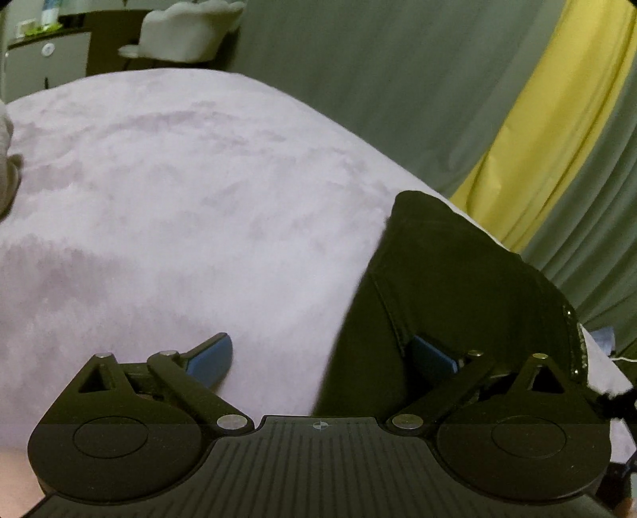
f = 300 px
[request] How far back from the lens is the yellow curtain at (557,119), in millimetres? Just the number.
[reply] 690
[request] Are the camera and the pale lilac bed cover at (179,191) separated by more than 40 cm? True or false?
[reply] false
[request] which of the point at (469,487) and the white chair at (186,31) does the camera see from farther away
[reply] white chair at (186,31)
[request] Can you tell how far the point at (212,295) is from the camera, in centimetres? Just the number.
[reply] 18.0
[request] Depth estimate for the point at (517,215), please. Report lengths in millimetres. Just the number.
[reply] 900
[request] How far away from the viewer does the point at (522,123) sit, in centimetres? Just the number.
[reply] 77.1
